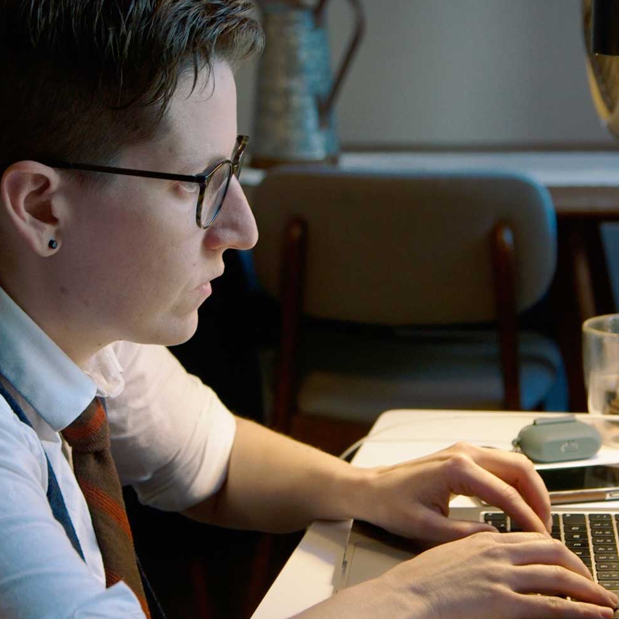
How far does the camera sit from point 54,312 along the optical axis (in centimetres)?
85

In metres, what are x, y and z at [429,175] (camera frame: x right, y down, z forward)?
(0.21, -0.23, 1.84)

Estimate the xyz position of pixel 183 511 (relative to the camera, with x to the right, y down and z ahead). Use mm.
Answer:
(-138, 222, 1180)

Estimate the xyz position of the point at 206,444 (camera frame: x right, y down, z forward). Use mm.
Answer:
(-110, 144, 1147)

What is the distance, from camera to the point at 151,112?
2.70ft

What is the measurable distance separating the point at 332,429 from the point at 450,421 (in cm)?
72

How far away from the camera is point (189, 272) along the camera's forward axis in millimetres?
875

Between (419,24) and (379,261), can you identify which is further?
(419,24)

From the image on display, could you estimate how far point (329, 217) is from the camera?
75.2 inches

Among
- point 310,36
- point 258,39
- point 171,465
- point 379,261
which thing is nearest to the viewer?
point 258,39

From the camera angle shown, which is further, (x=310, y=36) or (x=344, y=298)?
(x=310, y=36)

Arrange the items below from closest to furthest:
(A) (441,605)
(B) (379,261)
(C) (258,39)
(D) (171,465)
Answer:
(A) (441,605) < (C) (258,39) < (D) (171,465) < (B) (379,261)

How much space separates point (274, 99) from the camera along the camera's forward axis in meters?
2.39

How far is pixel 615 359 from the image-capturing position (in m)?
1.21

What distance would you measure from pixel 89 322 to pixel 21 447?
0.14m

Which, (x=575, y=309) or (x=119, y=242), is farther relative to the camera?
(x=575, y=309)

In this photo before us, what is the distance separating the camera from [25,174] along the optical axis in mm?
810

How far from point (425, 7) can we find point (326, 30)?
1.16 feet

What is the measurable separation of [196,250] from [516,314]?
1.13 meters

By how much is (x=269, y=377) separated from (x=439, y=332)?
0.35 meters

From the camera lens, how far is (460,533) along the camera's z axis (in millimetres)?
928

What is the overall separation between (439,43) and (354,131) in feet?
1.01

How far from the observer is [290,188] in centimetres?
193
